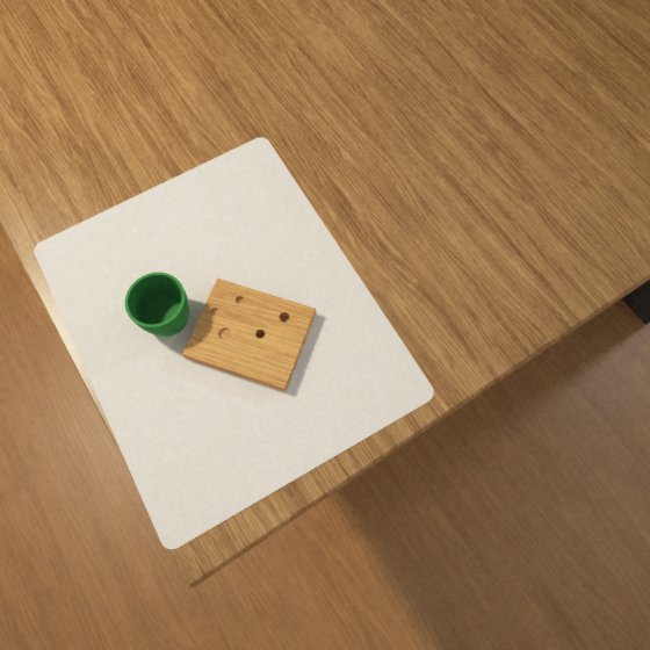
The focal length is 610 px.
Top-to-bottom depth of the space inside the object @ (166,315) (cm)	4 centimetres
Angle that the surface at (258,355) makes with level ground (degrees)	0 degrees
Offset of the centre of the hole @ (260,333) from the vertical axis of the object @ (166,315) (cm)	11 centimetres
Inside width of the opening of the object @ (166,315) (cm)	6 centimetres
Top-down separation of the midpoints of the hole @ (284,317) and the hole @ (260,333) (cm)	3 centimetres
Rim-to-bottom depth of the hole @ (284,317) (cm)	1 centimetre
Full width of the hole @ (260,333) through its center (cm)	1 centimetre
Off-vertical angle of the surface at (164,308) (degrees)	90 degrees
